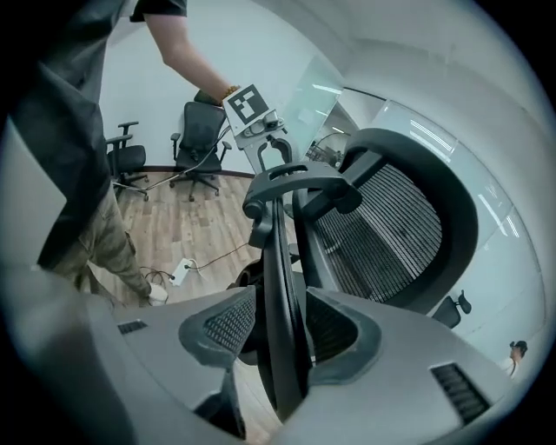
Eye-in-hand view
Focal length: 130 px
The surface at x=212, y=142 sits 1455 millimeters from the camera.
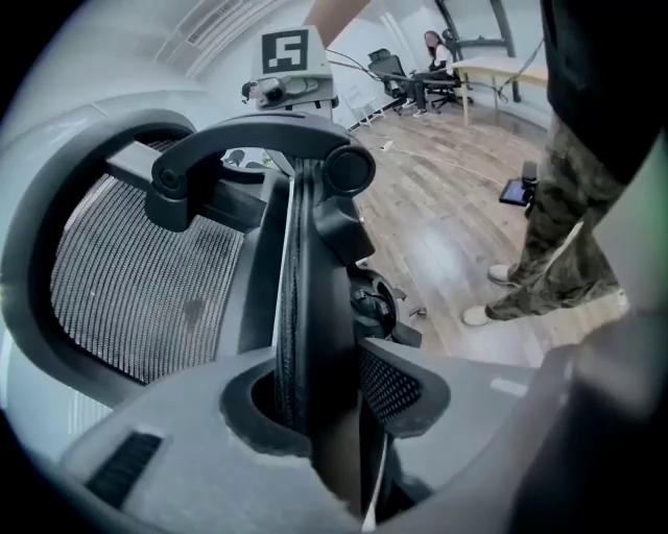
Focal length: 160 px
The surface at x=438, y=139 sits 1341 millimeters from the camera.
